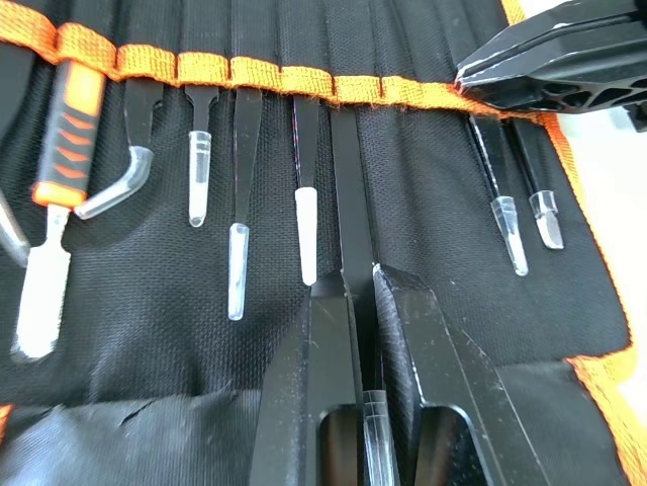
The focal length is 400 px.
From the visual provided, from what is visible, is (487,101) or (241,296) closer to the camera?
(241,296)

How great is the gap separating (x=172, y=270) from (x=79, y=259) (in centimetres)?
2.4

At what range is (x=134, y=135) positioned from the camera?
0.110 metres

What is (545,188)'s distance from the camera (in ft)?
0.446

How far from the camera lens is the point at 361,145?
12.1 centimetres

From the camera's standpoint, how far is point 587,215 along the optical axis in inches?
5.46

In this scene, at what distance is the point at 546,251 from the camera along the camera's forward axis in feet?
0.423

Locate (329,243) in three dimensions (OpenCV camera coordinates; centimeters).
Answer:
(0.1, 0.0, 10.8)

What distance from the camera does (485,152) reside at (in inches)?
5.19

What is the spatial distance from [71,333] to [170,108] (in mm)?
68

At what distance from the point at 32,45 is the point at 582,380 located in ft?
0.583

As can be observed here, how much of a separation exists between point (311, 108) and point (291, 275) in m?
0.053

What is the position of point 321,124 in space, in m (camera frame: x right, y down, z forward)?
(-0.001, -0.036, 0.123)

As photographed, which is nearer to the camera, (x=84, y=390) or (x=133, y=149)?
(x=84, y=390)

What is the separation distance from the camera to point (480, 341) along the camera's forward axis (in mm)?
105

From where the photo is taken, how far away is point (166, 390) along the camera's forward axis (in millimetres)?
88

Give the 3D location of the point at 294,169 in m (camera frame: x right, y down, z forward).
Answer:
(-0.008, -0.021, 0.115)

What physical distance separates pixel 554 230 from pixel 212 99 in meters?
0.118

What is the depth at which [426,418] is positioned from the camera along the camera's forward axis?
0.057 metres

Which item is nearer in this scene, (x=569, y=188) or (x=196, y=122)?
(x=196, y=122)

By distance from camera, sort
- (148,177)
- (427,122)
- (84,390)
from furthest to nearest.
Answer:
(427,122) → (148,177) → (84,390)

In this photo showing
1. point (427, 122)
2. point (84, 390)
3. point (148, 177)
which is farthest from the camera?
point (427, 122)

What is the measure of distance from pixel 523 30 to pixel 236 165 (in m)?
0.101
